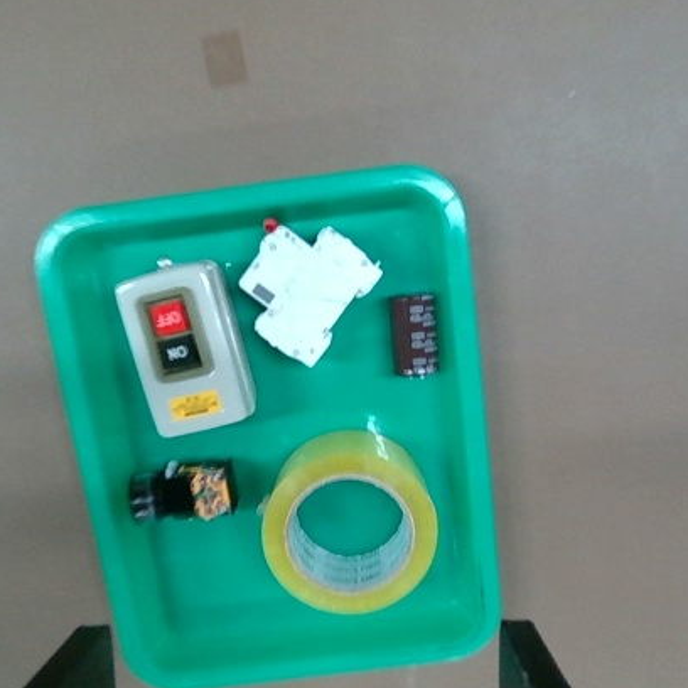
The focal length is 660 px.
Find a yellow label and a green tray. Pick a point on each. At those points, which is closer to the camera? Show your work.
Yellow label: pixel (198, 405), depth ≈ 39.0 cm
Green tray: pixel (204, 616), depth ≈ 47.7 cm
Comparison: 39.0 < 47.7
Closer to the camera: yellow label
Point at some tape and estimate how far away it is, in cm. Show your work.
Location: (366, 582)
Edge pixels: (350, 432), (350, 612)
Size in the image = 612 − 432 = 180 px
Actual size ≈ 11.6 cm
Distance = focal length × actual size ÷ size in the image = 660 × 11.6 ÷ 180 = 42.5 cm
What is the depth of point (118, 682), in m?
0.489
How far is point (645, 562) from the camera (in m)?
0.471
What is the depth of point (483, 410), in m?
0.415
